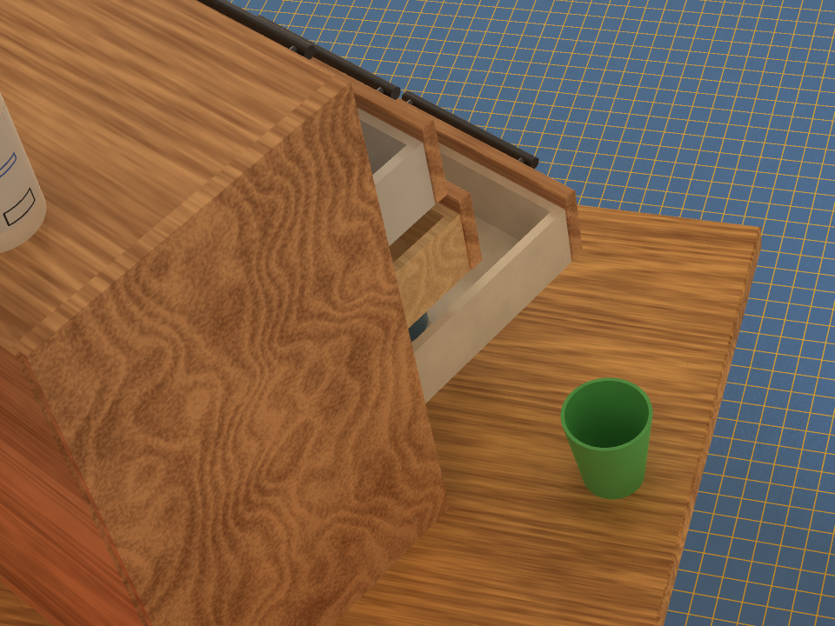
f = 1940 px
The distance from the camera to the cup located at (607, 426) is 1.55 meters.
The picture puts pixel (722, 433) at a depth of 2.46 meters.
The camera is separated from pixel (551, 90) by 2.92 meters.
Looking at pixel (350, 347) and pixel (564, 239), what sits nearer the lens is pixel (350, 347).
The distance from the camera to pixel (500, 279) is 1.50 meters.
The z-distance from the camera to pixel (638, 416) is 1.53 meters.
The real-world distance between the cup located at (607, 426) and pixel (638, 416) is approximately 0.04 meters.
